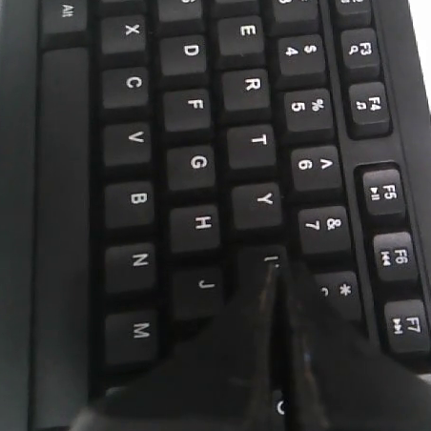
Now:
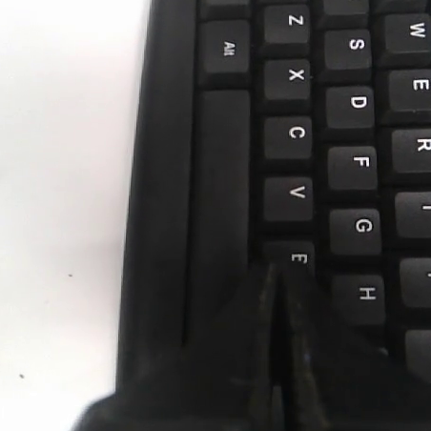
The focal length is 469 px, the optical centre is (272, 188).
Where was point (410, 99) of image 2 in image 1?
[238, 44]
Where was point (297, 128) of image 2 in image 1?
[134, 78]
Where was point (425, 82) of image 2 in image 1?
[252, 28]
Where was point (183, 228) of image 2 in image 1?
[29, 181]
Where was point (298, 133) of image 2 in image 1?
[135, 82]
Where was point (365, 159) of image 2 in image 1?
[199, 102]
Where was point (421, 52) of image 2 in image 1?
[248, 1]
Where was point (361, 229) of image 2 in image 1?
[196, 165]
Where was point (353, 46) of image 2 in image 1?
out of view
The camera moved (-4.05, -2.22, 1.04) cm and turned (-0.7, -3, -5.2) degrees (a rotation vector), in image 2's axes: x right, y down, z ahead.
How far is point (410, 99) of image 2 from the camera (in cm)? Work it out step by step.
Same point in image 1: (238, 44)
Lens distortion: small
Corrected for the turn = (238, 44) rotated by (0.7, 3, 5.2) degrees = (276, 37)
Disparity in x = 276 - 410 = -134 px
Pixels from centre = 276 - 272 = 4 px
Depth = (focal length * move right - pixels from centre * move ahead) / disparity = (469 * (-4.05) - 4 * 1.04) / (-134) = (-1899.45 - 4.16) / (-134) = -1903.61 / (-134) = 14.2 cm
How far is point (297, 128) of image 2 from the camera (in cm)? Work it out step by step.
Same point in image 1: (134, 78)
Lens distortion: small
Corrected for the turn = (134, 78) rotated by (0.7, 3, 5.2) degrees = (171, 63)
Disparity in x = 171 - 297 = -126 px
Pixels from centre = 171 - 272 = -101 px
Depth = (focal length * move right - pixels from centre * move ahead) / disparity = (469 * (-4.05) - (-101) * 1.04) / (-126) = (-1899.45 - (-105.04)) / (-126) = -1794.41 / (-126) = 14.2 cm
